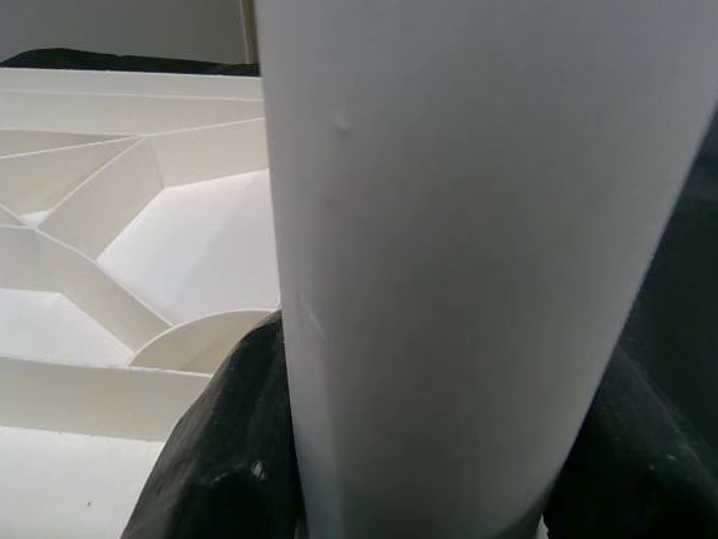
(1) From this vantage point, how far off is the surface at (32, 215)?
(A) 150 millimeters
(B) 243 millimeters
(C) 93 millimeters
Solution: B
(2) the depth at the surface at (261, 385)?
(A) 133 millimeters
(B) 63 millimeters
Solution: B
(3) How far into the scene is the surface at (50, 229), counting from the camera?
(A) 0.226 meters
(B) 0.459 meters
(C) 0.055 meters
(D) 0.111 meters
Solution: A
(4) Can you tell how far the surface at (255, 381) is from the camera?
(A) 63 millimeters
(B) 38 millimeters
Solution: A
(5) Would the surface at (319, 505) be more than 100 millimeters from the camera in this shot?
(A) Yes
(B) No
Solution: B
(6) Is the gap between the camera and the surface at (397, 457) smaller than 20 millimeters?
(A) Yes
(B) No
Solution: B
